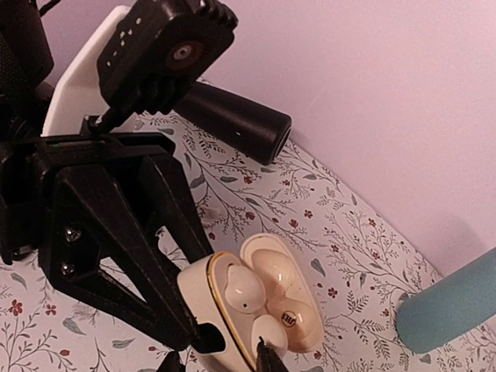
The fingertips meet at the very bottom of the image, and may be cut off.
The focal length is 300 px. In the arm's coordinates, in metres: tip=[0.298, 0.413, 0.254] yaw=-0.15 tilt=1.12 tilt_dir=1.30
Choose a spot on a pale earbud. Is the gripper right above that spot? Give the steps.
Pale earbud: pixel (245, 293)
Spot straight below the gripper: (217, 363)
Error right in the picture ≈ 0.005 m
Error up in the picture ≈ 0.020 m
Picture right, in the arm's axes = (cos(yaw), sin(yaw)) = (cos(-0.15), sin(-0.15)) = (0.989, -0.149)
Picture up, in the arm's axes = (-sin(yaw), cos(yaw)) = (0.149, 0.989)
Move = error right × picture right + error up × picture up = 0.005 × (0.989, -0.149) + 0.020 × (0.149, 0.989) = (0.008, 0.019) m
Goal = tip + move = (0.298, 0.413) + (0.008, 0.019) = (0.306, 0.432) m
Length of the move = √(0.008² + 0.019²) = 0.021 m
Lined up (within 0.02 m)? 0.021 ≥ 0.02, so no
